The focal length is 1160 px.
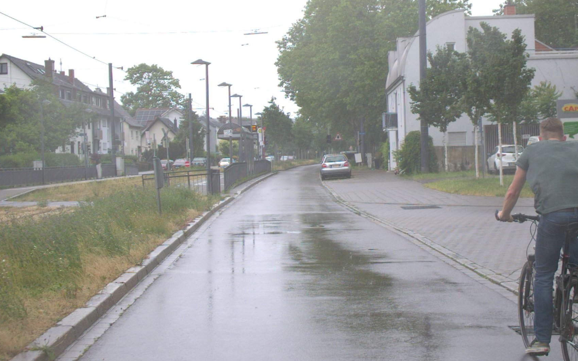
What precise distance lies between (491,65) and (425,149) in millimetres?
22162

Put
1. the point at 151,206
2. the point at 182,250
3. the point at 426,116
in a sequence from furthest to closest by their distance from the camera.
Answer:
the point at 426,116, the point at 151,206, the point at 182,250

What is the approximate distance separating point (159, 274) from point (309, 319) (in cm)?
456

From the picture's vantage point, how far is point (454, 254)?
17230 mm

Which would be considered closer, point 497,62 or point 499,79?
point 499,79

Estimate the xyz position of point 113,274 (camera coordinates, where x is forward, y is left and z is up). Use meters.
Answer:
(13.12, 1.98, -1.05)

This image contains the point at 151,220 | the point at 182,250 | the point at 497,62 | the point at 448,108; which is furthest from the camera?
the point at 448,108

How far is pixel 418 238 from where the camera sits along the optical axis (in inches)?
785

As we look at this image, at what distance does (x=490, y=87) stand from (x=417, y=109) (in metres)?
26.7

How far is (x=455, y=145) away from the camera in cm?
5914

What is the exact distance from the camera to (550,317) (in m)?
8.06

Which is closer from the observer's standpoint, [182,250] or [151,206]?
[182,250]

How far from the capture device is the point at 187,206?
2644 centimetres

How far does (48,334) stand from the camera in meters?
9.27

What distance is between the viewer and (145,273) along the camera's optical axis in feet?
45.2

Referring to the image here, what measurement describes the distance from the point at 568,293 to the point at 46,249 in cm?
670

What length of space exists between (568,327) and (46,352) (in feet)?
11.9

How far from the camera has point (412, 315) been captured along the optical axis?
10.8 meters

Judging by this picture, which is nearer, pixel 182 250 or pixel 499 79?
pixel 182 250

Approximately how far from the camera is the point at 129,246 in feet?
49.8

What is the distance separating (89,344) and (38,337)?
509 millimetres

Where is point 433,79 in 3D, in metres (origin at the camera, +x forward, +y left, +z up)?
(58.65, -7.28, 5.06)

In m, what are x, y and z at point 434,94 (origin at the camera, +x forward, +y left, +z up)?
(58.91, -7.35, 4.36)
